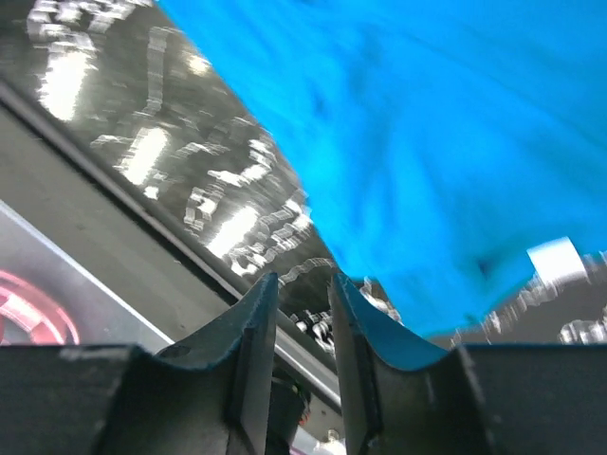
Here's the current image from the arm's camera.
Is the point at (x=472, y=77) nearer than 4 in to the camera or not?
no
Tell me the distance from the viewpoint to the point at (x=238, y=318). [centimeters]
about 9.6 cm
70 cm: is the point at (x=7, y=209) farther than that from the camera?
no
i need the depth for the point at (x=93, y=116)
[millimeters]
about 308 mm
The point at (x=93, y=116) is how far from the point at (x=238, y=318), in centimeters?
about 29.1 cm
